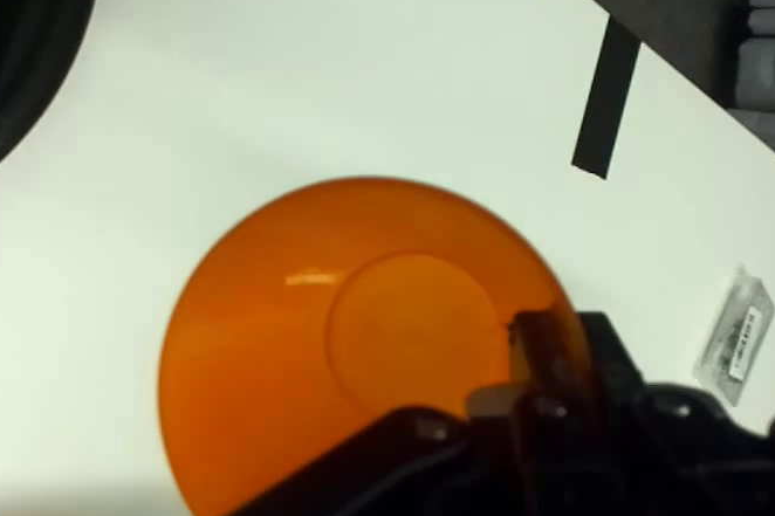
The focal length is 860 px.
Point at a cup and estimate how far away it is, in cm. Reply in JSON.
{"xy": [301, 351], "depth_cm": 18.7}
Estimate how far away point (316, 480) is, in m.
0.109
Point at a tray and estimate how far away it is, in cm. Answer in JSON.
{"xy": [32, 69], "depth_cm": 33.1}
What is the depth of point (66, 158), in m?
0.370
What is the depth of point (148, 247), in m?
0.404
